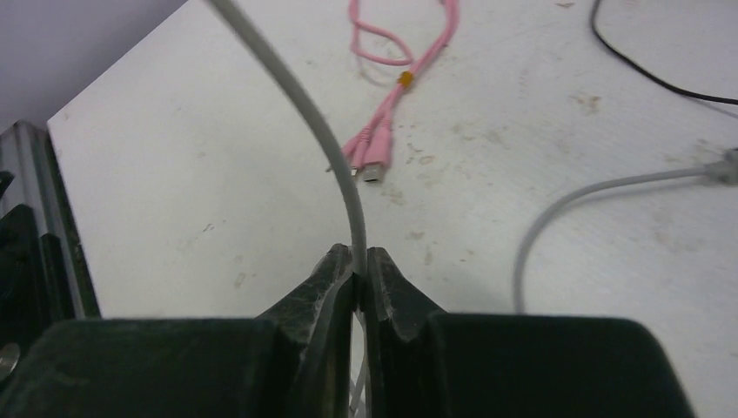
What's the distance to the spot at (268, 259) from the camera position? The spot at (268, 259) sits about 26.4cm away.
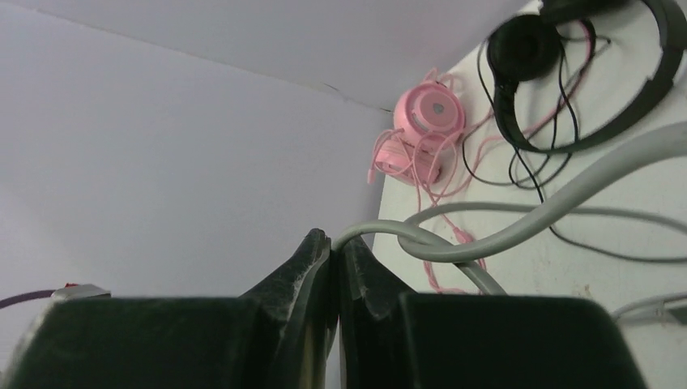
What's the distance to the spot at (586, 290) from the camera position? The spot at (586, 290) sits about 27.8cm away.
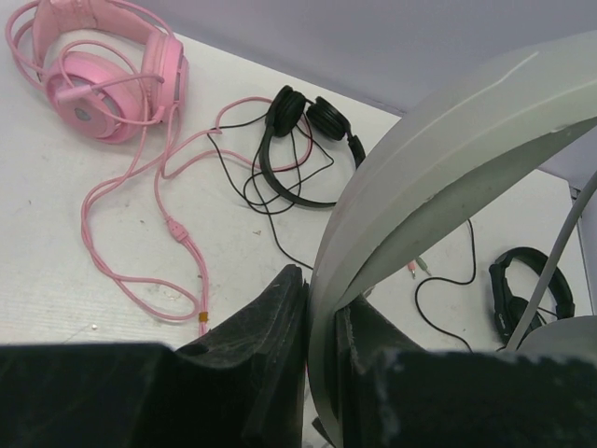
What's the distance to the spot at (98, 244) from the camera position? The spot at (98, 244) sits about 47.5cm away.
